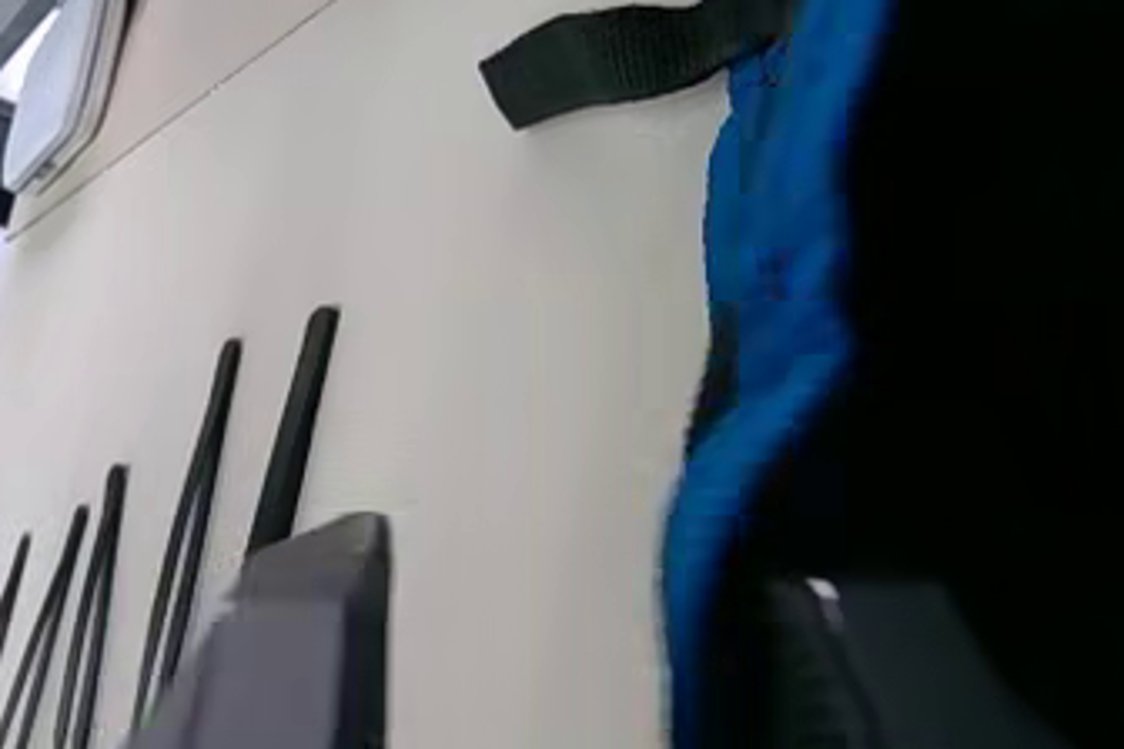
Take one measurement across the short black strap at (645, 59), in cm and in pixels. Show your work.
Actual size ≈ 1.3 cm
Edges: (631, 8), (655, 95)
Size in pixels = √((655 - 631)² + (95 - 8)²) = 90 px
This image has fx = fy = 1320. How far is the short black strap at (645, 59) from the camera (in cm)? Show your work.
Depth = focal length × actual size / size in pixels = 1320 × 1.3 / 90 = 19.1 cm
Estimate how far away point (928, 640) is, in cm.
7.4
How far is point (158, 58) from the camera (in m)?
0.517
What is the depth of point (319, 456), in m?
0.281
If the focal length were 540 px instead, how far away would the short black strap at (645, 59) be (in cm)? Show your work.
Depth = focal length × actual size / size in pixels = 540 × 1.3 / 90 = 7.8 cm
